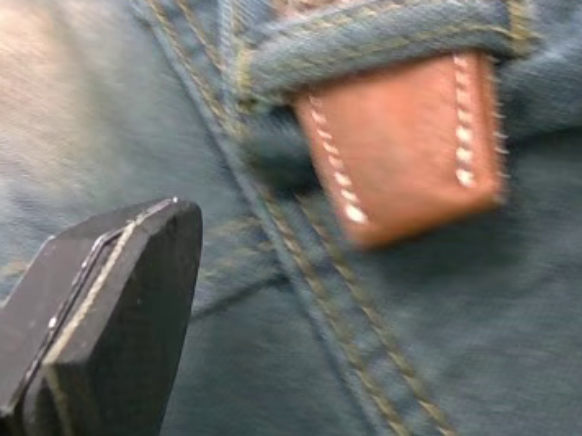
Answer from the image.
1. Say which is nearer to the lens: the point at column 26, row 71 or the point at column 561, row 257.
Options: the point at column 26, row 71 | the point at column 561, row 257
the point at column 561, row 257
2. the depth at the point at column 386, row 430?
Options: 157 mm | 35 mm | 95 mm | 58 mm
95 mm
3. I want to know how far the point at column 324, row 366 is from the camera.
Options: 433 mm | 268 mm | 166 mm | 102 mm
102 mm
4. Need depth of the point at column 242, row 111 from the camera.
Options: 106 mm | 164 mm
106 mm
